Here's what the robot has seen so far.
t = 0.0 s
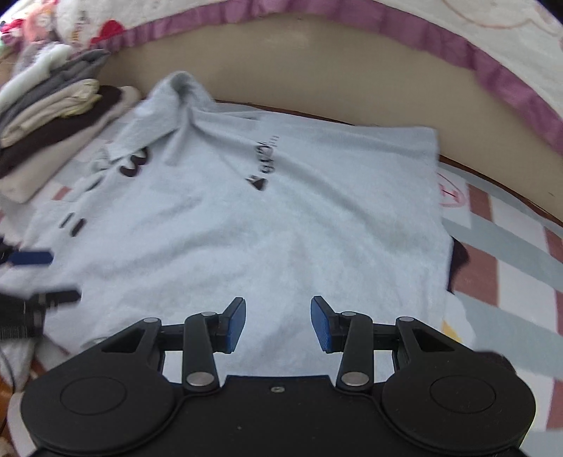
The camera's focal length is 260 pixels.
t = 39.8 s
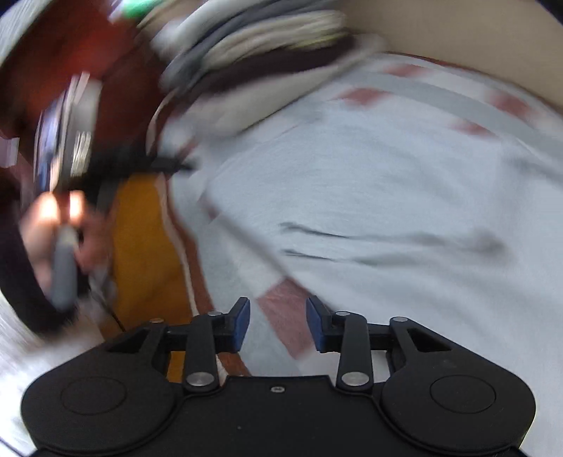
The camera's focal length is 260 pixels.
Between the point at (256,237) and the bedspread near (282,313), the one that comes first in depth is the bedspread near (282,313).
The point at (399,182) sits 230 millimeters from the camera.
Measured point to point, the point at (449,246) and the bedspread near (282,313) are 148 millimeters apart.
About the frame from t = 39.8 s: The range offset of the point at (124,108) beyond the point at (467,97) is 287 millimeters.
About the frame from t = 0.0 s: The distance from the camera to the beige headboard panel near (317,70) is 321 millimeters.
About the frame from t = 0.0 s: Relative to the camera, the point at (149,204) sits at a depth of 300 millimeters.
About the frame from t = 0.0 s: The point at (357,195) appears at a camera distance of 295 millimeters.
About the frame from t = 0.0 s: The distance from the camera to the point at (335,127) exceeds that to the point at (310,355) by 182 millimeters.
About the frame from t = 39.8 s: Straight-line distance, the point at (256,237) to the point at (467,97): 347 millimeters.
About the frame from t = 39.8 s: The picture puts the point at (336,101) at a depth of 361 millimeters.
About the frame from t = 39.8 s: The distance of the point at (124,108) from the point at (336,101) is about 536 millimeters.
